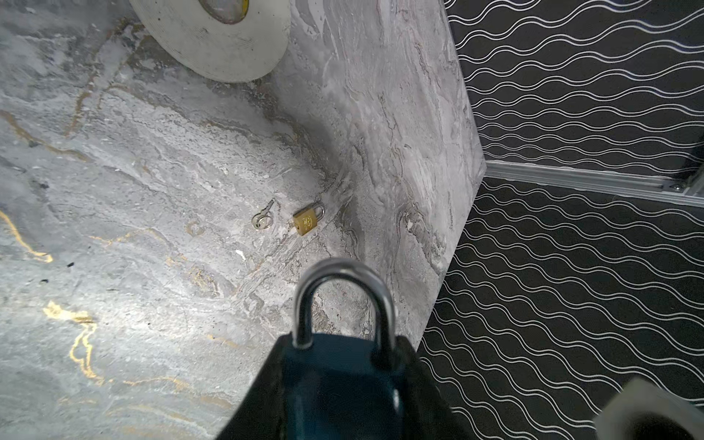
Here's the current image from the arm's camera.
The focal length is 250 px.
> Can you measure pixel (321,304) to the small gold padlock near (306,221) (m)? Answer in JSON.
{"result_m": 0.13}
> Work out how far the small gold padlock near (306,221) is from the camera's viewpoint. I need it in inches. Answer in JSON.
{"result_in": 11}
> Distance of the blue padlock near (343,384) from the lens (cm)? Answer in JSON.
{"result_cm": 7}
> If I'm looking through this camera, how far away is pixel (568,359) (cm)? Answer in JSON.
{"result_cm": 52}
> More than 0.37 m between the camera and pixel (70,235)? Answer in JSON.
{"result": false}
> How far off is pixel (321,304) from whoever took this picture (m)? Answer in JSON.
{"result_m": 0.35}
